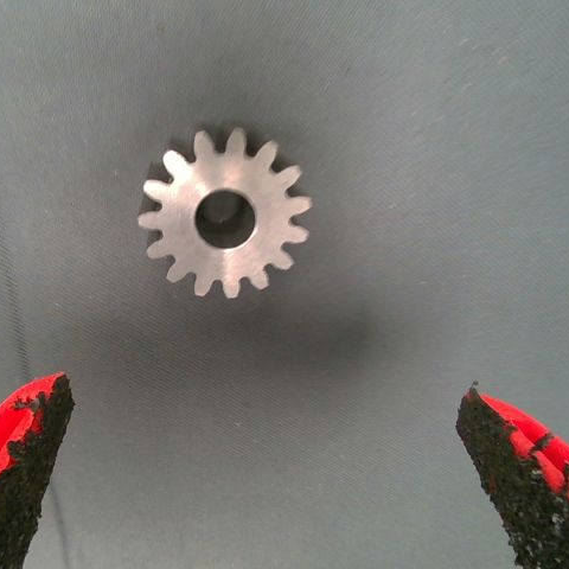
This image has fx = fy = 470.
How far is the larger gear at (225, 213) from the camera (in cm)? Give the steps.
Physical size ≈ 3.6 cm
Edges: (172, 151), (267, 263)
Apparent size = √((267 - 172)² + (263 - 151)²) = 147 px
Depth = focal length · physical size / apparent size = 470 · 3.6 / 147 = 11.5 cm
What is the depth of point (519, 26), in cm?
12.9
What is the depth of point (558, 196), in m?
0.149
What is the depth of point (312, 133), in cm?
13.4
